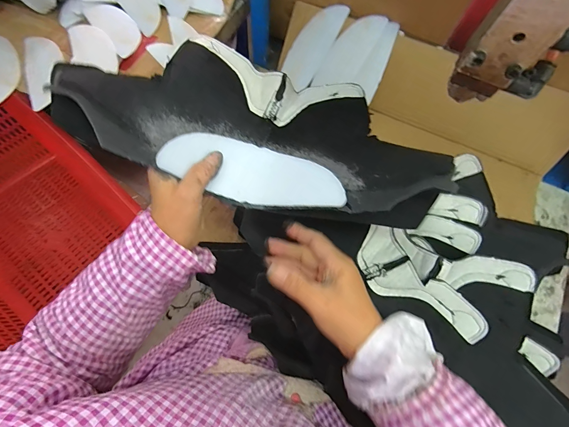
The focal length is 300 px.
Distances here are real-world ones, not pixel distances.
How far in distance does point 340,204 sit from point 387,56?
14.69 inches

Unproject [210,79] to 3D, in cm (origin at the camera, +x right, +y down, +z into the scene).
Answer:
(-8.3, -15.0, 32.7)

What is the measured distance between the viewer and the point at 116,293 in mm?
279

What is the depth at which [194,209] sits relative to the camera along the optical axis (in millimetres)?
279

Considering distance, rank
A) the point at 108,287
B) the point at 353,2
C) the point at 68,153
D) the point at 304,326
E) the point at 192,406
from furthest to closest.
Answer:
the point at 68,153 → the point at 353,2 → the point at 304,326 → the point at 108,287 → the point at 192,406

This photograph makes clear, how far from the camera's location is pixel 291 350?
411mm

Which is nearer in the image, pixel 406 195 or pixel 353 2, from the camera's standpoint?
pixel 406 195

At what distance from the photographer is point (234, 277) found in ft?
1.577

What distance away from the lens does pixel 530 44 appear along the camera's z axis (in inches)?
7.39

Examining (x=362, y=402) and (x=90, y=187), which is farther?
(x=90, y=187)

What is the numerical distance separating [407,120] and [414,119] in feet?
0.043

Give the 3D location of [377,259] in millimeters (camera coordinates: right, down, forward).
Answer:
(113, 55, 380)

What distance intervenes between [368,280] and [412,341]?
105 mm

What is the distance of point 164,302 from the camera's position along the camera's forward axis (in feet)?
1.029

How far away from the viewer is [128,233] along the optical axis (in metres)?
0.287

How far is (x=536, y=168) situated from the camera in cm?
55.6

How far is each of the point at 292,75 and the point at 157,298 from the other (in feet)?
1.553

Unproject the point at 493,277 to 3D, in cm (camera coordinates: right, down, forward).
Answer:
(25.2, 7.6, 38.5)

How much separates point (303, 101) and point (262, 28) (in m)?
0.278

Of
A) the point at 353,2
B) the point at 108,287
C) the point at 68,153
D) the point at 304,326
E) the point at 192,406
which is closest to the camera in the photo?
the point at 192,406

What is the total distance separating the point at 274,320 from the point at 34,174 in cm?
90.9

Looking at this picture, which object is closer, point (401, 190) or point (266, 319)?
point (401, 190)

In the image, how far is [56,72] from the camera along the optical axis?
9.63 inches
